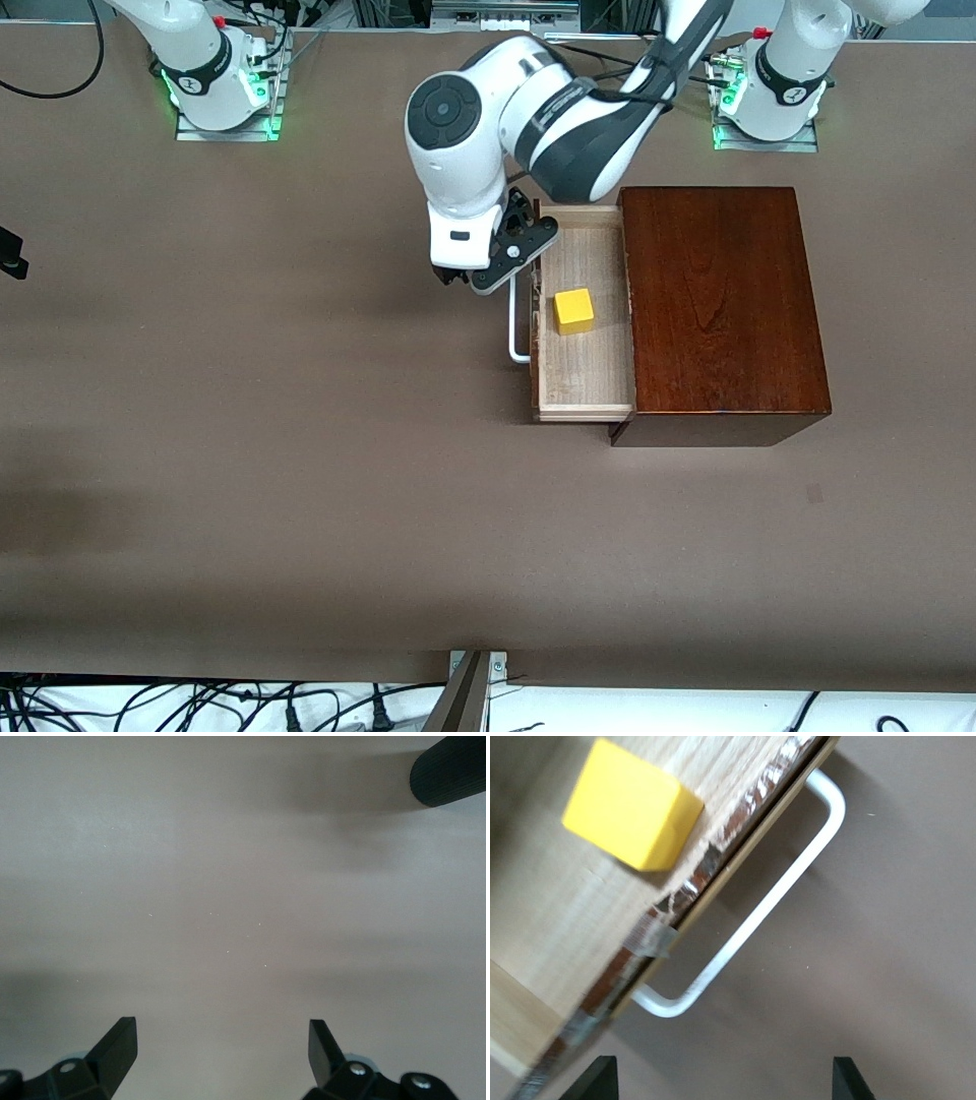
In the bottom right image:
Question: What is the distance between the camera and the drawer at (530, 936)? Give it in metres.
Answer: 0.263m

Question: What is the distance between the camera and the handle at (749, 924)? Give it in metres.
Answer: 0.207m

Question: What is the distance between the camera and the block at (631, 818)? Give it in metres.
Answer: 0.189m

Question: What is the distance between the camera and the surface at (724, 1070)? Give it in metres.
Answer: 0.377m

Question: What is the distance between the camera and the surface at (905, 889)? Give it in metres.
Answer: 0.325m

